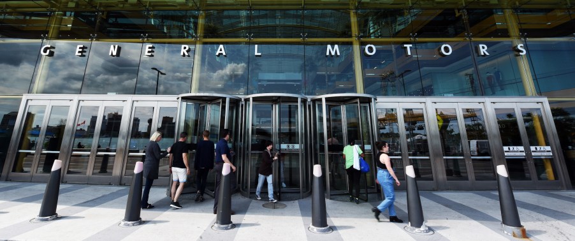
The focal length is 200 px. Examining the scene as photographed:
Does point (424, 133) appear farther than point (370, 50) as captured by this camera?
No

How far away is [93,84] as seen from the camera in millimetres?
8148

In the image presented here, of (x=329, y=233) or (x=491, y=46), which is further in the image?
(x=491, y=46)

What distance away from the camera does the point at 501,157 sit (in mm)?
6766

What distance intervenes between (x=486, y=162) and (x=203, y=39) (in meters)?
11.4

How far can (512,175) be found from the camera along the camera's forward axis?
6.74m

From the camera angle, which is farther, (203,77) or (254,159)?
(203,77)

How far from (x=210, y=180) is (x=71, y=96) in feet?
21.1

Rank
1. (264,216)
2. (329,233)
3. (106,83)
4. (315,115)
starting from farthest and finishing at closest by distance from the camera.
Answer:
(106,83) > (315,115) > (264,216) > (329,233)

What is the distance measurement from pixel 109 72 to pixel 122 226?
752 cm

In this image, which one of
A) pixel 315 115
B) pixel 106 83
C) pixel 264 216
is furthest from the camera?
pixel 106 83

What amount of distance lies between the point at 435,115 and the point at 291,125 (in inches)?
202

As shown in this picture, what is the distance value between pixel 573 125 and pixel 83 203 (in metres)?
15.2

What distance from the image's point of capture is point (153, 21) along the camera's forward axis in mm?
8945

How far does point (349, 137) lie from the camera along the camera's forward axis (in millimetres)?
6645

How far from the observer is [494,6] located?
8.70m

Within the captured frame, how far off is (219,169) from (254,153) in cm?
201

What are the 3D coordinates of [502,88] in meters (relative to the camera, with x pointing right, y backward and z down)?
(8.11, -7.70, -1.22)

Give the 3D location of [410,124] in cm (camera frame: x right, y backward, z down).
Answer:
(431, -712, 14)

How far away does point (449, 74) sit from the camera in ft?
26.5

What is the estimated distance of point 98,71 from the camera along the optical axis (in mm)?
8328

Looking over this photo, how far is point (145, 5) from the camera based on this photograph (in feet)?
29.3

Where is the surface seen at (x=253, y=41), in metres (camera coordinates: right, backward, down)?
(-1.45, -8.68, -3.38)
